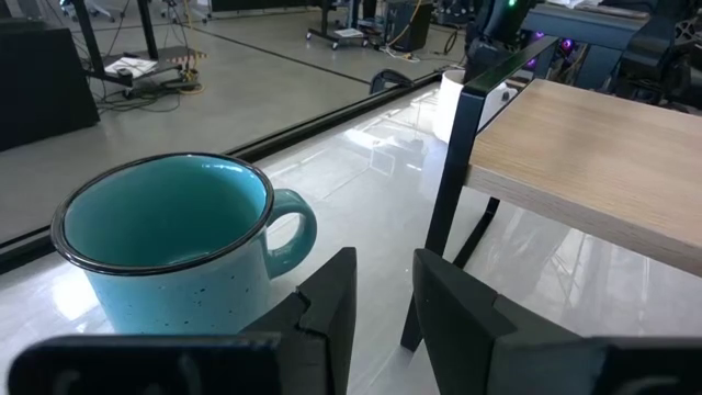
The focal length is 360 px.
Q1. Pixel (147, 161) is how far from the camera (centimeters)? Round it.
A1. ~23 centimeters

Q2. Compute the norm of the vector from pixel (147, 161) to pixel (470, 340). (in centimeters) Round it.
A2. ~23 centimeters

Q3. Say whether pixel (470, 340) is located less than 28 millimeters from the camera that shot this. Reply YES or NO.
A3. NO

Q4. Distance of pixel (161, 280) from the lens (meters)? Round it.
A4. ~0.16 meters

